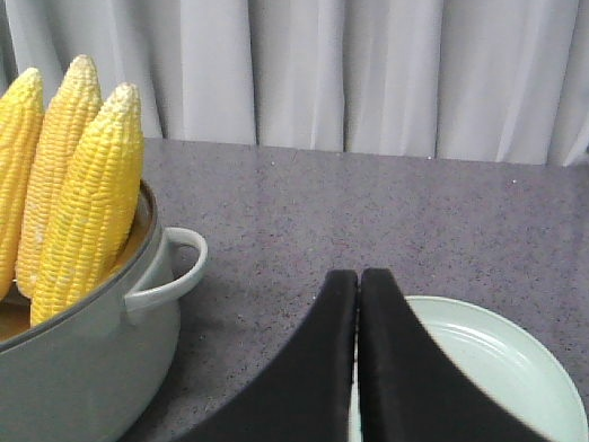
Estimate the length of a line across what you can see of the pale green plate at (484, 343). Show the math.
True span ~ 15.4 cm
Edges: (428, 297), (587, 430)
Span in pixels = sqrt((587 - 428)**2 + (430 - 297)**2) = 207 px
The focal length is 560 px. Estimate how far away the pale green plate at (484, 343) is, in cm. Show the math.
Depth = focal length * true span / span in pixels = 560 * 15.4 / 207 = 41.7 cm
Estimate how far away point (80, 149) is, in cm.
35.1
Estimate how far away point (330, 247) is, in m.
0.59
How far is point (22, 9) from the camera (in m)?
0.69
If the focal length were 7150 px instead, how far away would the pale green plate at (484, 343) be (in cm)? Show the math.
Depth = focal length * true span / span in pixels = 7150 * 15.4 / 207 = 531.9 cm
